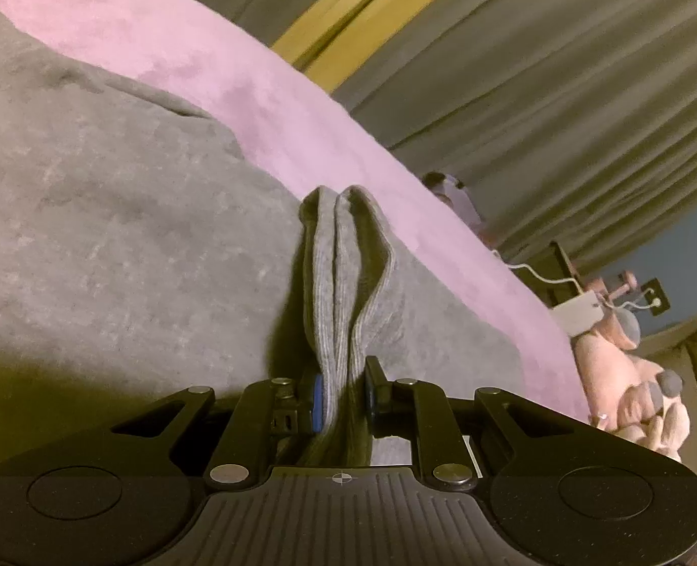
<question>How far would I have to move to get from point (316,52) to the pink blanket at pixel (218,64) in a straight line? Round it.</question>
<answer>Just about 0.85m.</answer>
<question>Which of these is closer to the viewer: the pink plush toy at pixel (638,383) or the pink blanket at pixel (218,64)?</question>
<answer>The pink blanket, by the look of it.</answer>
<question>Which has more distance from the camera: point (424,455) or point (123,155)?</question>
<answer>I'd go with point (123,155).</answer>
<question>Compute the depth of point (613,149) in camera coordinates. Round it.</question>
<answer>The depth is 1.11m.</answer>
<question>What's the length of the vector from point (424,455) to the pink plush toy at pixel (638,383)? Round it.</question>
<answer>Estimated: 0.80m.</answer>
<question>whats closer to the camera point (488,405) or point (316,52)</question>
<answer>Going with point (488,405).</answer>
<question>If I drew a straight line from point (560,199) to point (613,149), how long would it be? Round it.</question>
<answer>roughly 0.31m</answer>
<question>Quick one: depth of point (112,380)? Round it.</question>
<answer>It's about 0.11m away.</answer>
